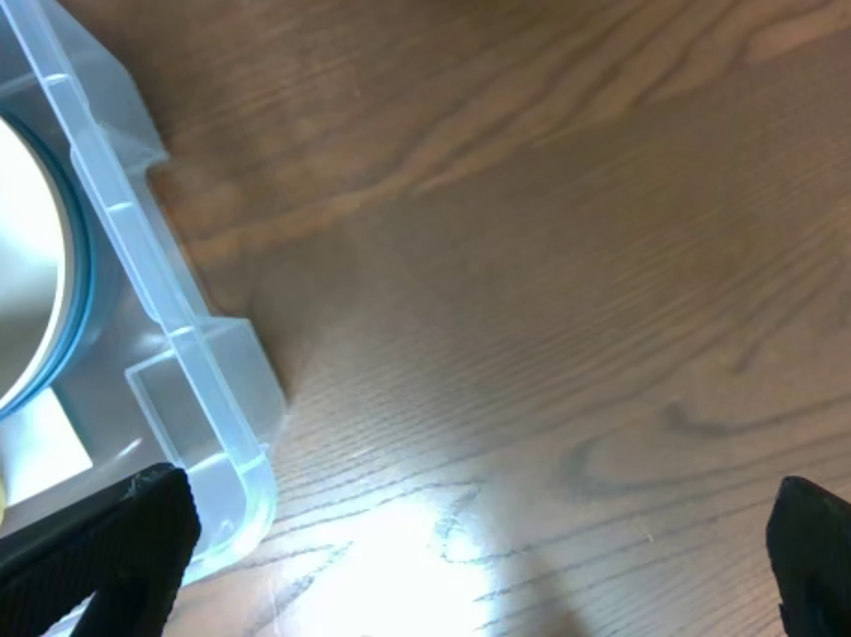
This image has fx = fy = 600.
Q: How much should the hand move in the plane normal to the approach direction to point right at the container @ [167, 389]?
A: Left: 177 millimetres / down: 118 millimetres
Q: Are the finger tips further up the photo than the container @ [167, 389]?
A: No
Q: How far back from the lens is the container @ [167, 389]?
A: ~343 millimetres
